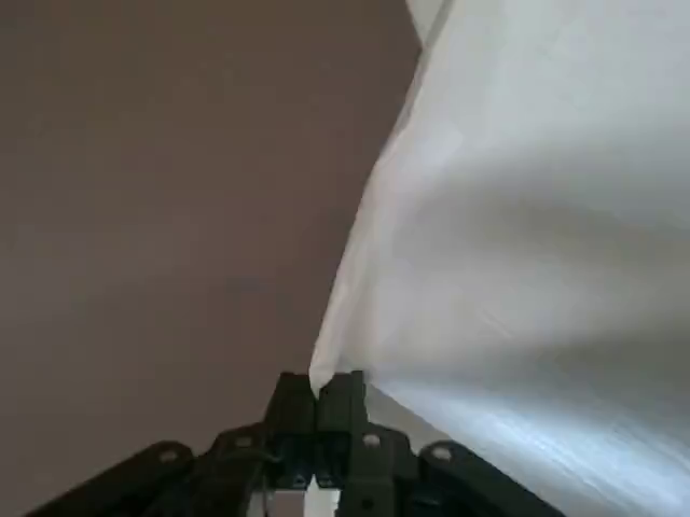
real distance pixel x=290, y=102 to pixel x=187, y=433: 206 millimetres
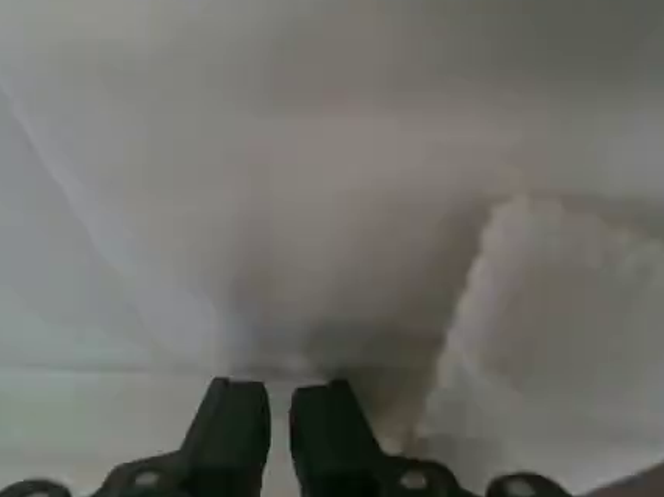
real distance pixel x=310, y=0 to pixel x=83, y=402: 155 millimetres
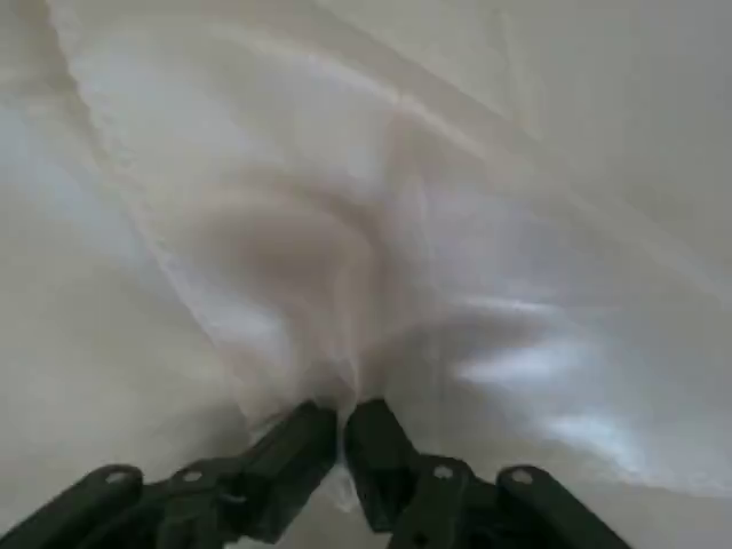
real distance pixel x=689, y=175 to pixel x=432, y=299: 97 millimetres
